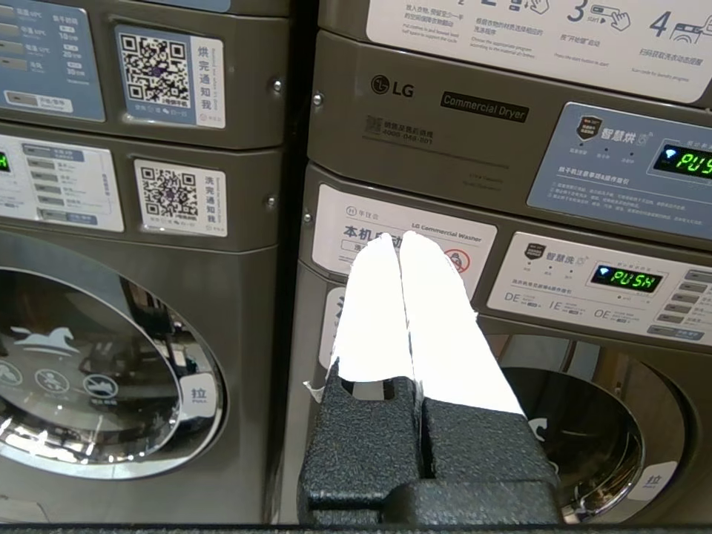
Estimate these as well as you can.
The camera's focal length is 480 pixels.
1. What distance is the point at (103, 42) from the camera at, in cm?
44.9 centimeters.
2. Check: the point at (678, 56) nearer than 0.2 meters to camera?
No.
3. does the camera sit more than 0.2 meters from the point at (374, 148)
Yes.
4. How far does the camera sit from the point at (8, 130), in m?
0.504 meters.
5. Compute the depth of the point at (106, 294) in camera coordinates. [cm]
65.0 centimeters.
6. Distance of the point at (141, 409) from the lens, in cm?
80.5 centimeters.
